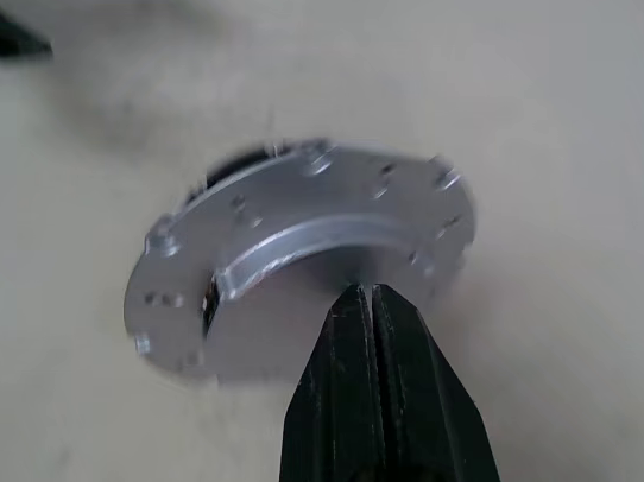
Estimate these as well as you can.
Which one is more distant from the lens: pixel (389,420) or pixel (231,403)?
Answer: Pixel (231,403)
What's the range from the camera to pixel (141,286)?
Answer: 9.8 cm
Check whether the distance from the camera to pixel (380,300) is below 5 cm.
Answer: No
Which would the camera see as farther away: pixel (433,344) or pixel (368,286)?
Answer: Pixel (368,286)
